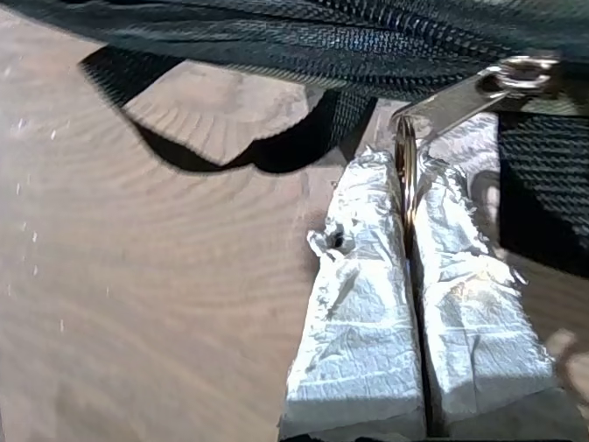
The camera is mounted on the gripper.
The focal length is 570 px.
In this photo, of point (131,429) and point (251,406), the one closer to the camera is point (251,406).
In camera coordinates, point (79,150) has a depth of 16in.
The depth at point (171,438) is 16in.
Point (119,271) is at a depth of 16in.
From where the picture was taken, point (69,291) is about 18in away.
